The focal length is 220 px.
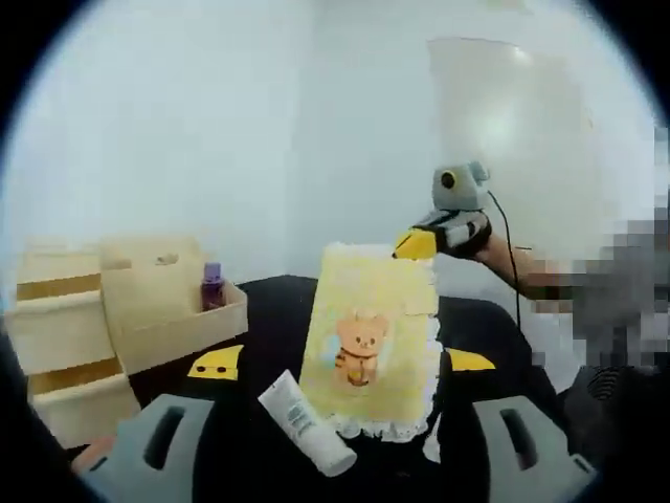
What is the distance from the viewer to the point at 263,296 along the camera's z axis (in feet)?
1.663

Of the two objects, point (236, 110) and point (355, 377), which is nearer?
point (355, 377)

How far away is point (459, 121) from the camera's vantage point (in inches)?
18.32

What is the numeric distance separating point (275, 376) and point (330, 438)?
12.1 cm

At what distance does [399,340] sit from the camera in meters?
0.180

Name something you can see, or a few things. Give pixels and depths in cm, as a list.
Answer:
- purple bottle [213,286]: 28.5 cm
- wooden organizer [157,314]: 23.1 cm
- white tube [304,422]: 12.9 cm
- yellow cloth [361,335]: 18.6 cm

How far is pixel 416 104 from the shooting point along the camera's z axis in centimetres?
51.0

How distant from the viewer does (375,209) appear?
60.2 cm

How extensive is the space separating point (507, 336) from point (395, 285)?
10.77 inches

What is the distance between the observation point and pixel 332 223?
2.177 feet

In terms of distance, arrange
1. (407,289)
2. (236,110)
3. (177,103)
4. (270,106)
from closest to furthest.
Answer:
(407,289) < (177,103) < (236,110) < (270,106)

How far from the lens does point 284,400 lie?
0.516 feet

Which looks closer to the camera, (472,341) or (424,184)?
(472,341)

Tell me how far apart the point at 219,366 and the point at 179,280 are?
343 millimetres

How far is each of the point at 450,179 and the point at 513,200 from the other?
0.357 m

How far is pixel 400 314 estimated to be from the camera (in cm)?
19.2

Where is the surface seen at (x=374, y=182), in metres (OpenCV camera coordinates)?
(0.097, -0.191, 0.594)

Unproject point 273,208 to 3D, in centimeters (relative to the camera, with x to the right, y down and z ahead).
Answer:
(-20.8, -13.7, 67.2)
